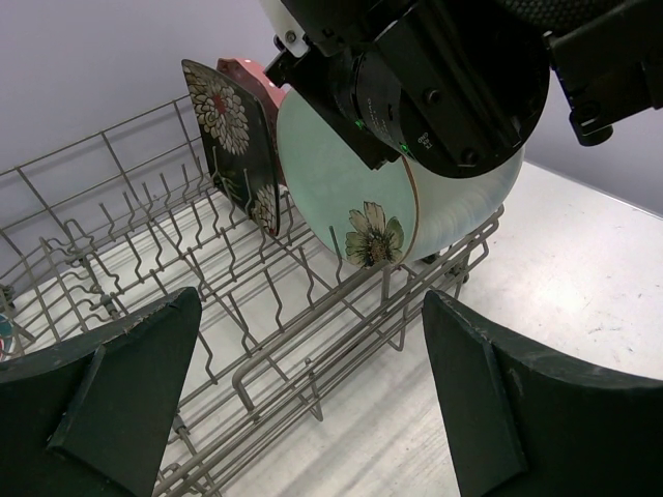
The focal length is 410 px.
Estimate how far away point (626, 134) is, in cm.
58.4
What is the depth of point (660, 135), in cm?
55.5
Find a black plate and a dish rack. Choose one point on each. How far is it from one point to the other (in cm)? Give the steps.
Black plate: pixel (233, 135), depth ~ 53.0 cm
Dish rack: pixel (155, 259), depth ~ 55.1 cm
Gap across the image ~ 19.6 cm
Depth gap = 55.1 - 53.0 = 2.1 cm
Total distance = sqrt(gap across the image**2 + depth gap**2) = sqrt(19.6**2 + 2.1**2) = 19.7 cm
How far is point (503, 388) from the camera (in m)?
0.081
